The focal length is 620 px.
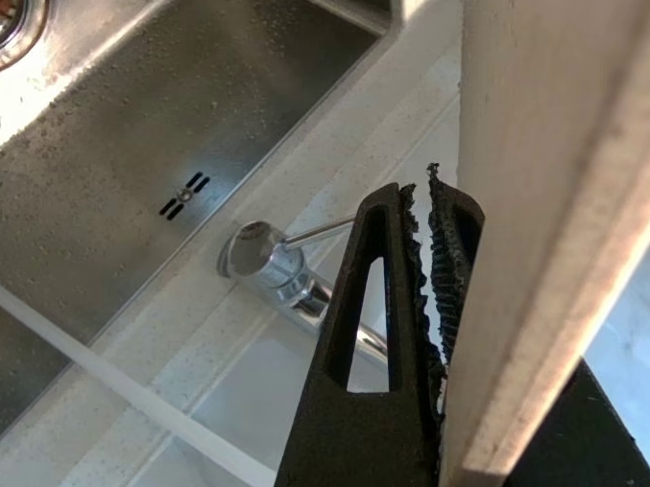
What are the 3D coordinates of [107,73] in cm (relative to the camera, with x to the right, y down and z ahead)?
(-20.1, -15.8, 57.9)

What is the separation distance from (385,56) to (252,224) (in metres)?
0.216

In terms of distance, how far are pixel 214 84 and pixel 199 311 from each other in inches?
8.06

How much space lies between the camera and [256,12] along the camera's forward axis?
599 millimetres

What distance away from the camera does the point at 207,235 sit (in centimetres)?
51.0

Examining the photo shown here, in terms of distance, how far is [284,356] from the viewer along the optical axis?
559 millimetres

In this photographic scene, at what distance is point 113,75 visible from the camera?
578 mm

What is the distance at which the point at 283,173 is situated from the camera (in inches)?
21.14

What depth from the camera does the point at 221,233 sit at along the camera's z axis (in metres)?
0.511

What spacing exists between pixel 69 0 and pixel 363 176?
30.3cm

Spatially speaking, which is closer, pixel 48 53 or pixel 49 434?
pixel 49 434

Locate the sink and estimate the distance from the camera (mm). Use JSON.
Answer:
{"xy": [133, 147], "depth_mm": 547}

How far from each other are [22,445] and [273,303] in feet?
0.672

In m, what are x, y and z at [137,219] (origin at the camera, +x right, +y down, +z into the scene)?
(-0.154, -0.021, 0.520)

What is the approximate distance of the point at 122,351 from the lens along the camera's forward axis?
48.9 centimetres

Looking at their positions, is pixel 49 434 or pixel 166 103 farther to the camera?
pixel 166 103

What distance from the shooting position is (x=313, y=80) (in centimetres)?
56.2
